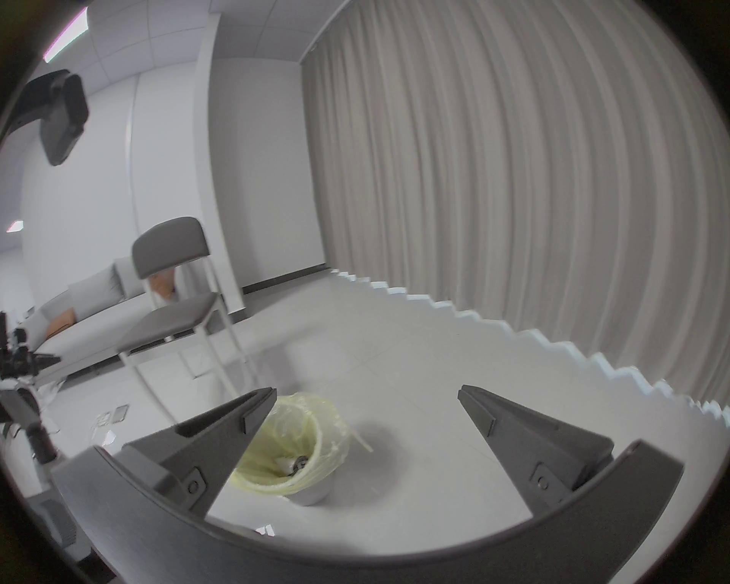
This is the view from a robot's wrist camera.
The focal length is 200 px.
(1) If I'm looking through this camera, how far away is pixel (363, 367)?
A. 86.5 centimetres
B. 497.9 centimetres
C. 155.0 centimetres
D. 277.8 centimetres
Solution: A.
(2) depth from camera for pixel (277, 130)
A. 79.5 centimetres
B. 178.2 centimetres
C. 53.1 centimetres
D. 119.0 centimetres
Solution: B.
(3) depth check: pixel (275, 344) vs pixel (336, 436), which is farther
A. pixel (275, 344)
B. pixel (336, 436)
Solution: A.
